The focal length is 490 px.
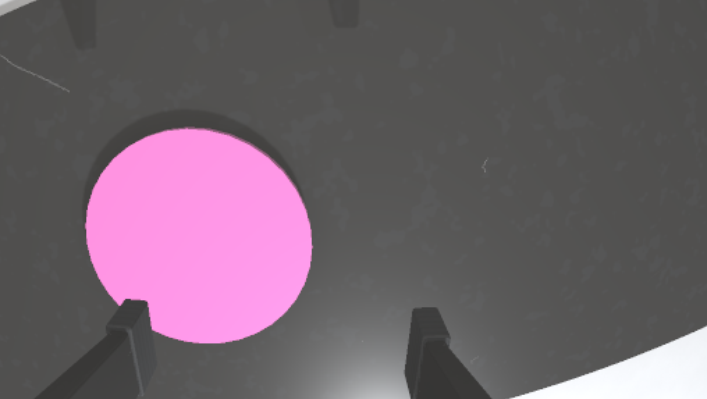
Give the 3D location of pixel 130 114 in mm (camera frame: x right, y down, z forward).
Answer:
(-86, -33, 172)

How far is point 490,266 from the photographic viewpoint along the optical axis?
208 millimetres

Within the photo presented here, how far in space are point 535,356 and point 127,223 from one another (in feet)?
0.667

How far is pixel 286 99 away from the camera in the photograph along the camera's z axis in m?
0.177

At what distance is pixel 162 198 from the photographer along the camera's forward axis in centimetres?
17.9

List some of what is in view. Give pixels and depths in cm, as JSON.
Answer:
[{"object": "coaster", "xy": [199, 234], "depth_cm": 18.6}]

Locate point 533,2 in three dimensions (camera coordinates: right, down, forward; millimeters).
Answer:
(73, -78, 174)

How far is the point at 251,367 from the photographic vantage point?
213mm

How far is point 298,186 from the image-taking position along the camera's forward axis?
7.41 inches

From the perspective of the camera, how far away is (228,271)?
19.2 cm

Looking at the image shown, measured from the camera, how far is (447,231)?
0.201 meters

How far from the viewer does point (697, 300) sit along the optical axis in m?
0.233

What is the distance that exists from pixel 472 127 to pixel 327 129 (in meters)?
0.057
